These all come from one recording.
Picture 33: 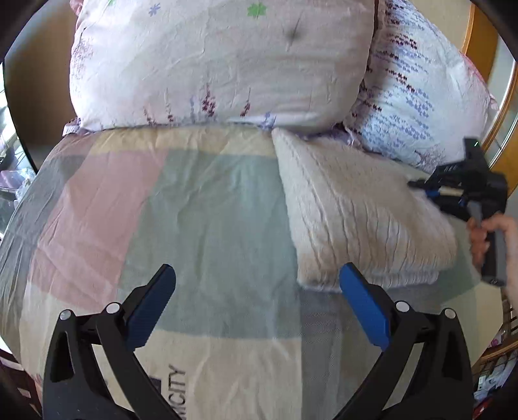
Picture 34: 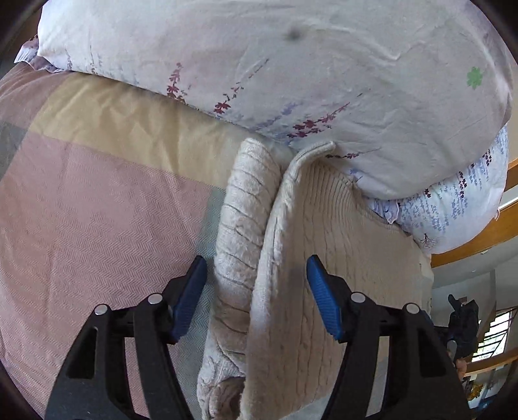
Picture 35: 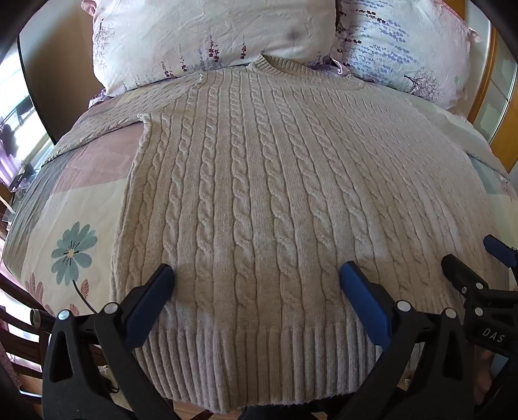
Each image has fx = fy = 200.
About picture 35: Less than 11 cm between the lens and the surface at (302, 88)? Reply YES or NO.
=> NO.
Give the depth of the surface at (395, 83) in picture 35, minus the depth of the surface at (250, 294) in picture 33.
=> 14.2 cm.
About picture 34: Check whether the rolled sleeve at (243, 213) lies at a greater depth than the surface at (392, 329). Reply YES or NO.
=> YES.
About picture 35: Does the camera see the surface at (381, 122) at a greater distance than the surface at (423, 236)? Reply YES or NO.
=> YES.
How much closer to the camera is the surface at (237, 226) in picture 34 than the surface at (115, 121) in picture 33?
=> 13.4 cm.
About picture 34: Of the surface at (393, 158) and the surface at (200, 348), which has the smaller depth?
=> The surface at (200, 348).
